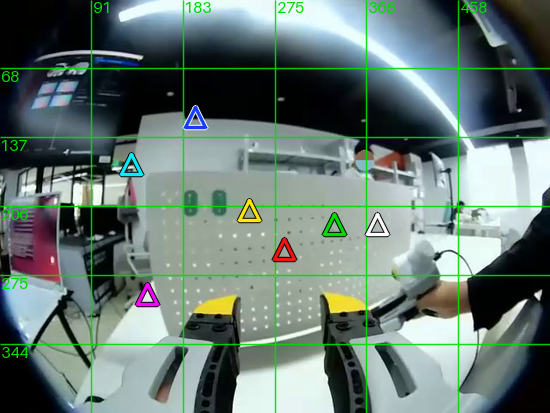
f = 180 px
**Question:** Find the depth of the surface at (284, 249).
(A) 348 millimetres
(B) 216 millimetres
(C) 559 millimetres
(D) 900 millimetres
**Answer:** (A) 348 millimetres

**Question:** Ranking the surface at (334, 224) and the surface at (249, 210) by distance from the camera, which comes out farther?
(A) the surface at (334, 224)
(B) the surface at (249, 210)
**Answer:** (A) the surface at (334, 224)

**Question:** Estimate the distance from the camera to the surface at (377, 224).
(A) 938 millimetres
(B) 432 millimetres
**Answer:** (B) 432 millimetres

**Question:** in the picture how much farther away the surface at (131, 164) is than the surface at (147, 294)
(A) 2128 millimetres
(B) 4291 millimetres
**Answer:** (A) 2128 millimetres

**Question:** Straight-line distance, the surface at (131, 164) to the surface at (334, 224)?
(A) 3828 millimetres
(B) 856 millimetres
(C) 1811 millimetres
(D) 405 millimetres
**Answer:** (A) 3828 millimetres

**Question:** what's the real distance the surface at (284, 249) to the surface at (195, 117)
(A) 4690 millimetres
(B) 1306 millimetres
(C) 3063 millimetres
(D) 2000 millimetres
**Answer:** (C) 3063 millimetres

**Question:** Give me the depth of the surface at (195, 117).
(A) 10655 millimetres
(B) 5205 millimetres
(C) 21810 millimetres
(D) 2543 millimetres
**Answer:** (D) 2543 millimetres

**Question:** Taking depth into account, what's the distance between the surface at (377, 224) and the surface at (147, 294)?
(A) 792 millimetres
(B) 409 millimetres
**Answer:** (A) 792 millimetres

